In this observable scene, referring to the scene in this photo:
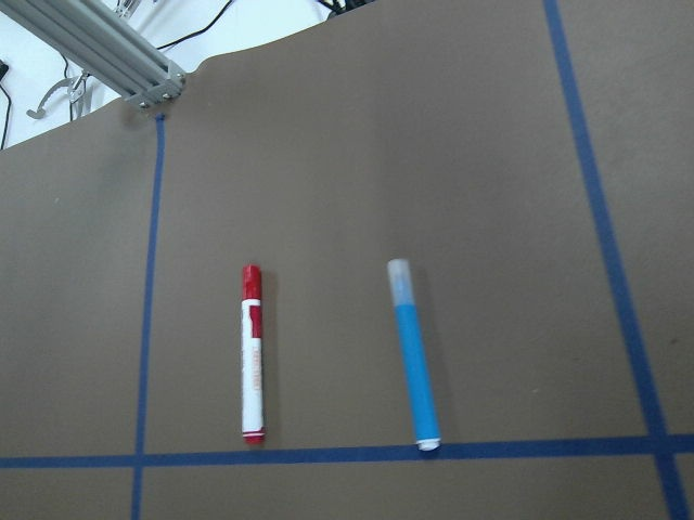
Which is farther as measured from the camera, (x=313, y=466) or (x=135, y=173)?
(x=135, y=173)

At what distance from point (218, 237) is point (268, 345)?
0.396 ft

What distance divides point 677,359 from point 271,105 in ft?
1.284

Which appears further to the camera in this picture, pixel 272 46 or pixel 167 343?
pixel 272 46

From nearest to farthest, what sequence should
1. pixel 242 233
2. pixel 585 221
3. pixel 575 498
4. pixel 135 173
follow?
pixel 575 498, pixel 585 221, pixel 242 233, pixel 135 173

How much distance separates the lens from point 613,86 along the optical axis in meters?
0.352

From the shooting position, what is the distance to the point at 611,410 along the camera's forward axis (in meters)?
0.296

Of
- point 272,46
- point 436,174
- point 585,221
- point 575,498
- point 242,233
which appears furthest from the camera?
point 272,46

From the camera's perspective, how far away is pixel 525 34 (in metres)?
0.393

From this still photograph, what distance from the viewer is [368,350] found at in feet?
1.222

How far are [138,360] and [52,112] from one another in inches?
23.92

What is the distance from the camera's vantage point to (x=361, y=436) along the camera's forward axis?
0.356 metres

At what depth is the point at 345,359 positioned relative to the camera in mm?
378

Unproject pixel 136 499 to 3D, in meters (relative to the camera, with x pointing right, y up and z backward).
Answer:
(-0.179, -0.206, -0.423)

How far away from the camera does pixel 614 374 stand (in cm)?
30.1

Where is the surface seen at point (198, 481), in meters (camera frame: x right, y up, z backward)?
(-0.119, -0.180, -0.402)

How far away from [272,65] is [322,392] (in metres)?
0.327

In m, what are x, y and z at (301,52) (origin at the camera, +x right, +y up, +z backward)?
(-0.045, 0.203, -0.492)

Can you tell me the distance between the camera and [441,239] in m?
0.373

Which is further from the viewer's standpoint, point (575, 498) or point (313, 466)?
point (313, 466)

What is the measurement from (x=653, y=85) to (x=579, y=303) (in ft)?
0.528

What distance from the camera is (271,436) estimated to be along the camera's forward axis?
1.267 feet

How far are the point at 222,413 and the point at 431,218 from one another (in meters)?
0.232
